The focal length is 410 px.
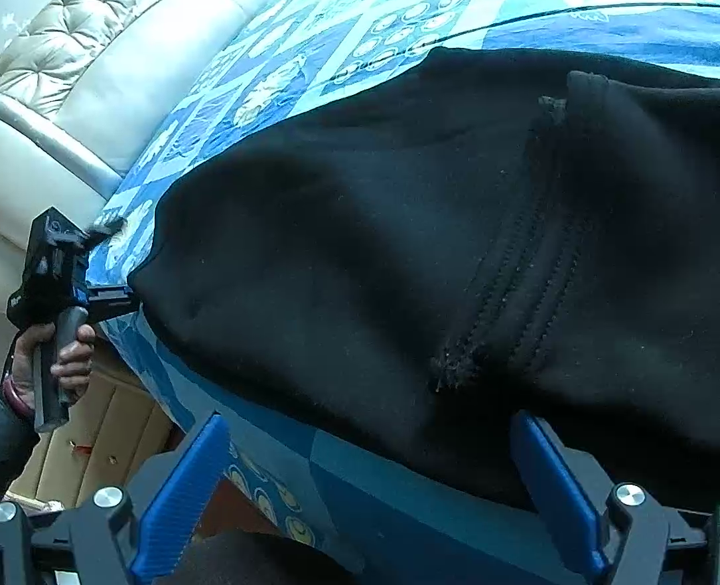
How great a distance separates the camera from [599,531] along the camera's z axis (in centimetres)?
5.9

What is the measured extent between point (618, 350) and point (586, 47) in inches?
7.77

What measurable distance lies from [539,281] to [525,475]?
5.9cm

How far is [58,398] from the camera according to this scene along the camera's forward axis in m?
0.282

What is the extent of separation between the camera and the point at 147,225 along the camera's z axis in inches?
20.18

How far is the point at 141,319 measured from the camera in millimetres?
367

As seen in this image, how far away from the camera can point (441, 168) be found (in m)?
0.184

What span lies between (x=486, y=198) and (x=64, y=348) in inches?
14.09

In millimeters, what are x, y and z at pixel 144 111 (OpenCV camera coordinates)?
(-549, -462, 863)

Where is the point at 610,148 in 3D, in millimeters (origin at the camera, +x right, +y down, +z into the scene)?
(89, -52, 119)

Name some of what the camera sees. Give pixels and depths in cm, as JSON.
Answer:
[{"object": "wooden bedside cabinet", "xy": [106, 445], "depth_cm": 85.9}, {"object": "cream tufted headboard", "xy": [106, 47], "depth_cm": 78.7}]

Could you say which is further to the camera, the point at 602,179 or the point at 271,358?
the point at 271,358

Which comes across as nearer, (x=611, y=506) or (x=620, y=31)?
(x=611, y=506)

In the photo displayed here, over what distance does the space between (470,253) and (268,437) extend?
5.16 inches

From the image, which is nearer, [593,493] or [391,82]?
[593,493]

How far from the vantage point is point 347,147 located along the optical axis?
0.232 metres

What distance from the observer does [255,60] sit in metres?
0.663

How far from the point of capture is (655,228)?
10.8cm
